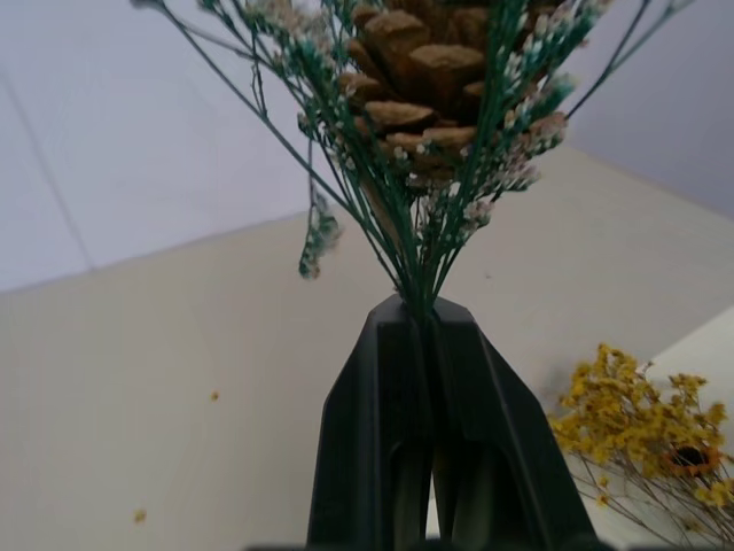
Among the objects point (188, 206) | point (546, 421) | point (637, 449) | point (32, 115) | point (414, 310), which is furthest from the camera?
point (188, 206)

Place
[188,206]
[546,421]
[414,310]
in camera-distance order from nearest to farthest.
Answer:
[546,421], [414,310], [188,206]

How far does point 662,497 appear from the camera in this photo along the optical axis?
314mm

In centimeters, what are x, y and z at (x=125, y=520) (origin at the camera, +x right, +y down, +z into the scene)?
(-15.8, 15.9, 29.2)

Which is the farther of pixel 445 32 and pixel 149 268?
pixel 149 268

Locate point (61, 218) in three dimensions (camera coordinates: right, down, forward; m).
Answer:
(-0.314, -0.061, 0.461)

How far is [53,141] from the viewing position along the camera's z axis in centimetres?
42.0

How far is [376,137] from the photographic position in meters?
0.082

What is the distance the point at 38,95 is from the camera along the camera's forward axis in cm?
39.6

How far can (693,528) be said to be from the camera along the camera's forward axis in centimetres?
29.8

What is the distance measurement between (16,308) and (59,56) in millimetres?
253

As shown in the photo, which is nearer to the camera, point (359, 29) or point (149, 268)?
point (359, 29)

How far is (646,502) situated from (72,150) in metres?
0.570

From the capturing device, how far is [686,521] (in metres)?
0.301

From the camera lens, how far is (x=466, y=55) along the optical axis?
0.238 feet

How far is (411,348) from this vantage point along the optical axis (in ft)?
0.252

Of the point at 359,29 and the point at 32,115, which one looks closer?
the point at 359,29

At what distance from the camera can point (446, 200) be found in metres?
0.082

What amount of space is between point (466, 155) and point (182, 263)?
1.671 feet

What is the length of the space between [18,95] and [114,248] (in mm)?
173

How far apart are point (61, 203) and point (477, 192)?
501 mm

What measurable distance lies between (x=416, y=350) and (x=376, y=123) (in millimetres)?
40

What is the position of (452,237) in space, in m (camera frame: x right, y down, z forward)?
(0.016, -0.007, 0.082)
